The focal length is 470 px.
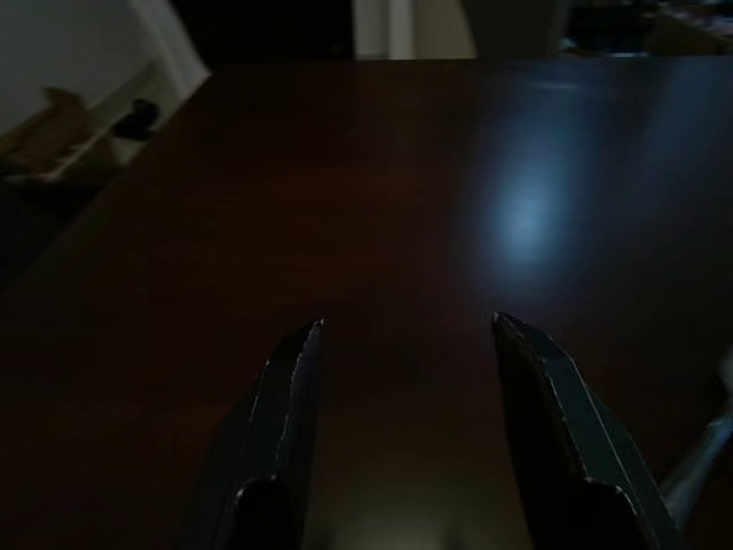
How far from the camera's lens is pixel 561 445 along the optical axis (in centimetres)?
7.3

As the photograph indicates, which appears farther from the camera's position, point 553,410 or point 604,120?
point 604,120

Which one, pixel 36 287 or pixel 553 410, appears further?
pixel 36 287

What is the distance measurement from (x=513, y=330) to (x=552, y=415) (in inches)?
0.99

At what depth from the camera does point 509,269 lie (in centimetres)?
27.5

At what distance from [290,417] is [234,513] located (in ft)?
0.06

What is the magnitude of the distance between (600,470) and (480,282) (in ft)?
0.67

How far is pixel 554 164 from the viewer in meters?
0.37

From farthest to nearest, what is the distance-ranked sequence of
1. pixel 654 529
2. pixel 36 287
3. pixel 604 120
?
pixel 604 120 > pixel 36 287 > pixel 654 529

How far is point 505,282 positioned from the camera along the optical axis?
0.877 feet

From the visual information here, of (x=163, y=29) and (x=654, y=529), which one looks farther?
(x=163, y=29)

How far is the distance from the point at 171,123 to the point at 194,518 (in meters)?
0.48

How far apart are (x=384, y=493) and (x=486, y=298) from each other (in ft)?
0.40

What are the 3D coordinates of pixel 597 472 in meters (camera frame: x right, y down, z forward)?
(0.032, 0.028, 0.067)

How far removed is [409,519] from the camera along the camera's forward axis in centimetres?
16.9

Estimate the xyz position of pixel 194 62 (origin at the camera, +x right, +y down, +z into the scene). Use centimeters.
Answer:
(-35.5, -42.3, 93.4)

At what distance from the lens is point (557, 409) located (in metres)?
0.07

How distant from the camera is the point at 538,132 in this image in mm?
414

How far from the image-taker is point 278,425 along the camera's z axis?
0.240 feet

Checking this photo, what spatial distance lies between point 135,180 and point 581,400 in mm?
388

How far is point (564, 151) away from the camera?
38.5 centimetres

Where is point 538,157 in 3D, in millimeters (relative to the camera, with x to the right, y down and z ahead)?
(134, -95, 380)

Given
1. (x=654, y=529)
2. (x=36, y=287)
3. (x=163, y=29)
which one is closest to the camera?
(x=654, y=529)
